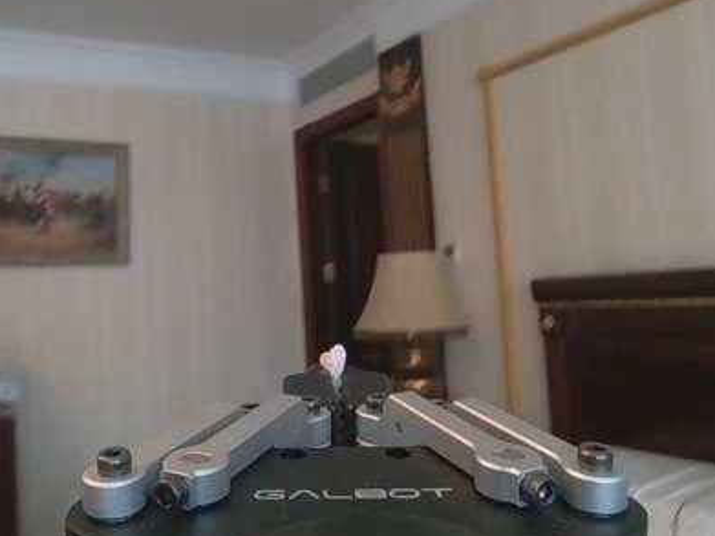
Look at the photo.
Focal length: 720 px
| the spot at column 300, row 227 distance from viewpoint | 3.95 m |
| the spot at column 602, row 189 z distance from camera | 2.35 m |
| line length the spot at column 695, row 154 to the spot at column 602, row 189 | 0.31 m |
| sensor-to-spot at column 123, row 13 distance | 3.12 m |
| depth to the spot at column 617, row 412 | 2.28 m |
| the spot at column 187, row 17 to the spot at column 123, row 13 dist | 0.29 m |
